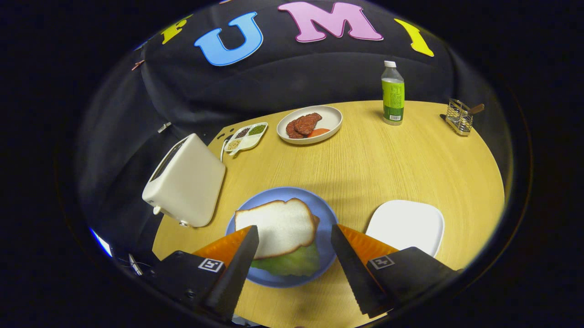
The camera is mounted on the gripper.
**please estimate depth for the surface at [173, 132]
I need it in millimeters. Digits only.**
700

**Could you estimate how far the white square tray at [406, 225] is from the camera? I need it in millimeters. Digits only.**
172

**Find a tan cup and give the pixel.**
No tan cup in view

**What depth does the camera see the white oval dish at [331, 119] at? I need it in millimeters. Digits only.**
437

